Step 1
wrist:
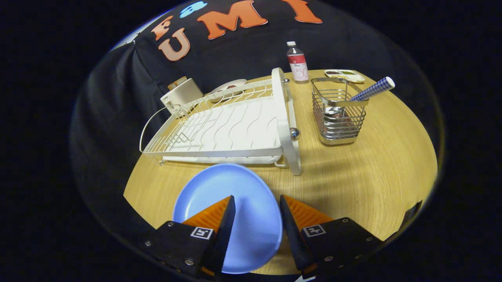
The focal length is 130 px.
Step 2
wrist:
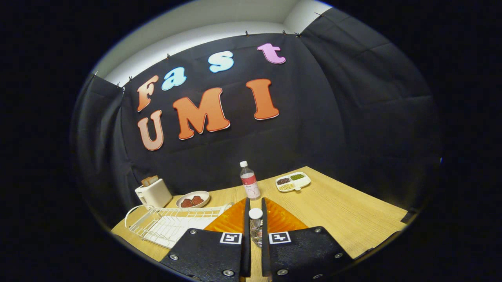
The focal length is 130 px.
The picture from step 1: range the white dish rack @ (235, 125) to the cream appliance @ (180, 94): 39.0 centimetres.
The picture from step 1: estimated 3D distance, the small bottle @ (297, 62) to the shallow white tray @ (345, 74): 21.7 centimetres.
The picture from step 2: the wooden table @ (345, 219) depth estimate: 21.8 centimetres.
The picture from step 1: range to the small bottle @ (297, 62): 30.8 centimetres.
